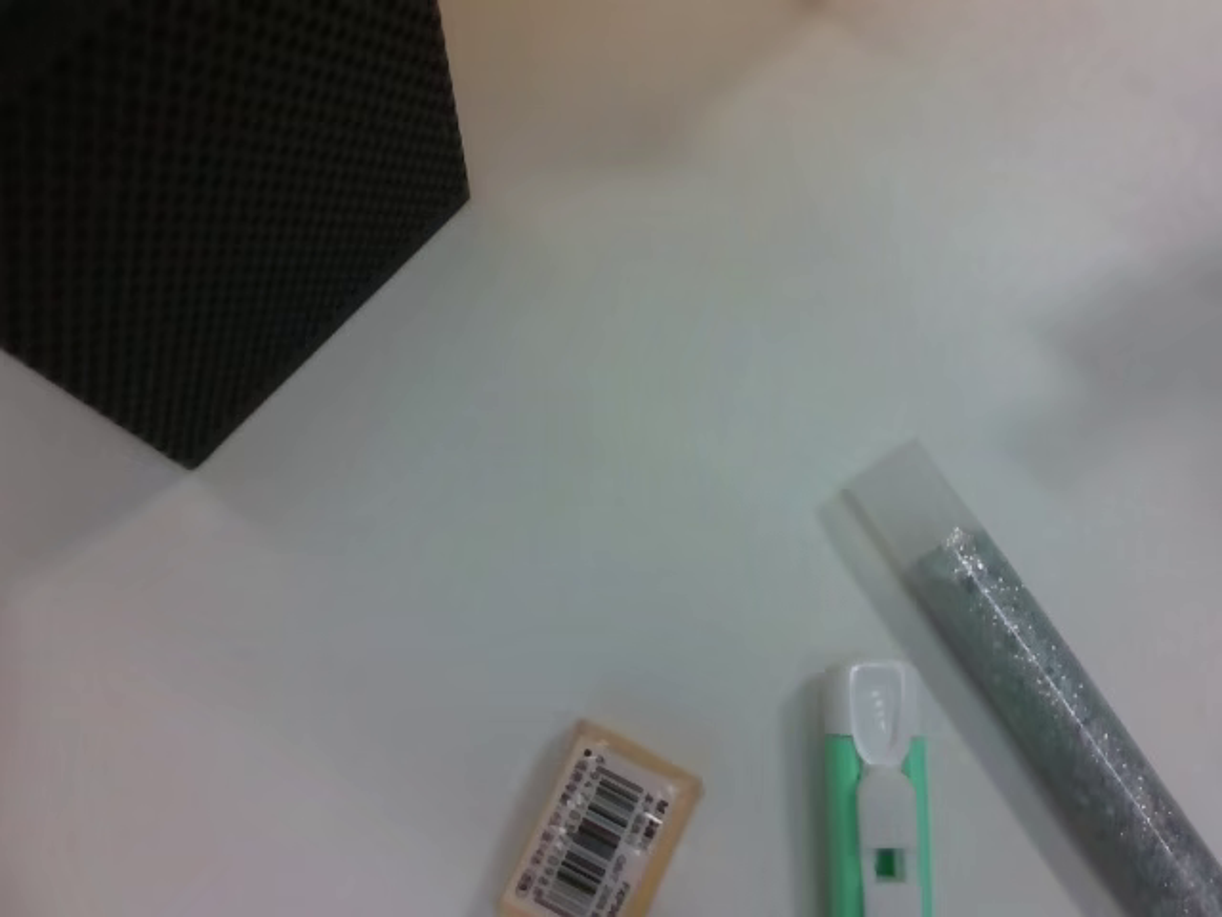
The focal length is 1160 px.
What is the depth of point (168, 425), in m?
0.18
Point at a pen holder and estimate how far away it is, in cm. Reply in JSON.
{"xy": [212, 190], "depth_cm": 14.6}
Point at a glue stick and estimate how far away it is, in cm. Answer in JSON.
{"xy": [1053, 671], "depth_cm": 19.3}
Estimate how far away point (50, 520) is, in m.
0.20
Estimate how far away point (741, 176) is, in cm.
21.9
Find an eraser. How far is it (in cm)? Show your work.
Location: (602, 841)
Opposite edges: (538, 815), (663, 871)
Size in the image = sqrt((663 - 538)^2 + (871 - 815)^2) = 137 px
Real size ≈ 2.1 cm
Depth = focal length * real size / size in the image = 1160 * 2.1 / 137 = 17.8 cm
